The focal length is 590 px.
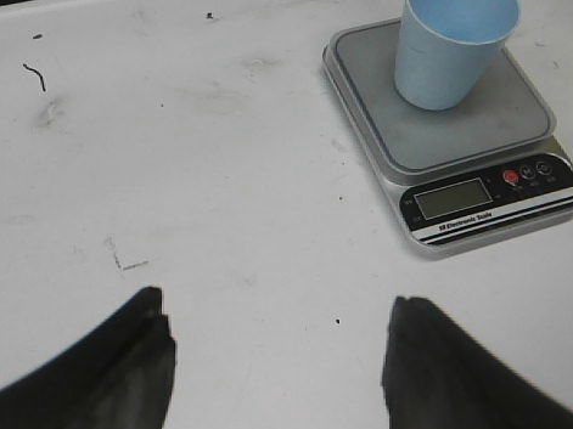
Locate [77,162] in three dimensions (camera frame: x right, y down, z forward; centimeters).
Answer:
(-15.7, -3.9, 44.9)

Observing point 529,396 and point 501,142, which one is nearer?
point 529,396

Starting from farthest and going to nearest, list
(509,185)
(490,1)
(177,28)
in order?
(177,28) > (509,185) > (490,1)

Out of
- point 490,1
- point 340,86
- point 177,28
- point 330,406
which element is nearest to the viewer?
point 330,406

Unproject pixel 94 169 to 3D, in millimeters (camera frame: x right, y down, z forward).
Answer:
(-143, -34, 447)

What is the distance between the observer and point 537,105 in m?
0.457

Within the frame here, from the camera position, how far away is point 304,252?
42.4 cm

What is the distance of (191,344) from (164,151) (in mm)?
154

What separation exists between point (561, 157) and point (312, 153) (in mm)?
189

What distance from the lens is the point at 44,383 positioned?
8.2 centimetres

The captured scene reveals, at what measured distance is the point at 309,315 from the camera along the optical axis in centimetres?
40.1

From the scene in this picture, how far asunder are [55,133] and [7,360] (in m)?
0.175

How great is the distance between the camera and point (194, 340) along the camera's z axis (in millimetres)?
389

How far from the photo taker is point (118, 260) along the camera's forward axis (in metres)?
0.413

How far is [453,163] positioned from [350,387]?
0.172 m

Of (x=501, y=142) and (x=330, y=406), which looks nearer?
(x=330, y=406)

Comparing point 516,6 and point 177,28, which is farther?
point 177,28

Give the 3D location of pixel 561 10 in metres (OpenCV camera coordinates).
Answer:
(0.262, -0.195, 0.566)

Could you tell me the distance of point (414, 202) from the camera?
424 millimetres

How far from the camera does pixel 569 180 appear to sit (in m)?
0.443

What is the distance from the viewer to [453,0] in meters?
0.415

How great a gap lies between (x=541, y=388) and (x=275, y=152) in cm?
24.7

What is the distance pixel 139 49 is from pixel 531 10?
0.366 m
